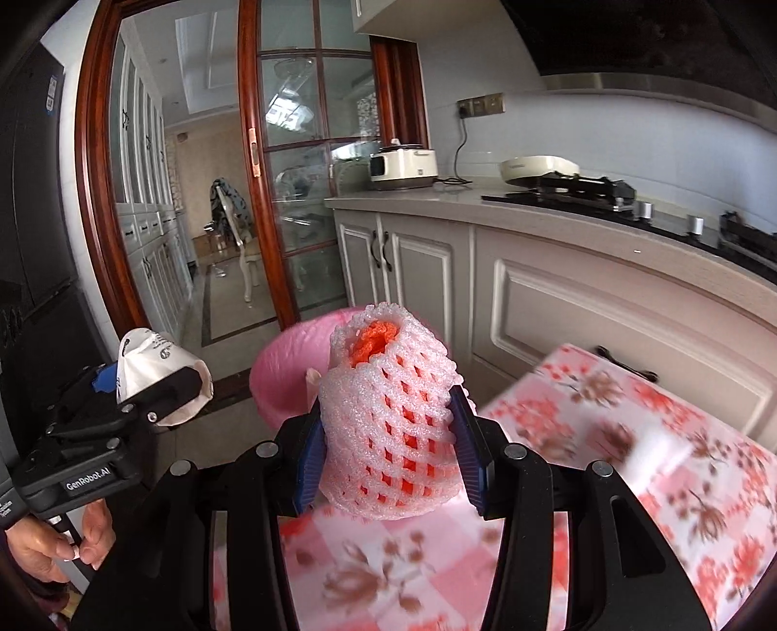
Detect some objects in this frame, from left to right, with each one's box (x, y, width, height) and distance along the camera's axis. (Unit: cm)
- white chair: [216, 186, 45, 116], 229.1 cm
- pink trash bin: [250, 308, 113, 122], 39.0 cm
- wall power socket: [457, 93, 48, 25], 95.0 cm

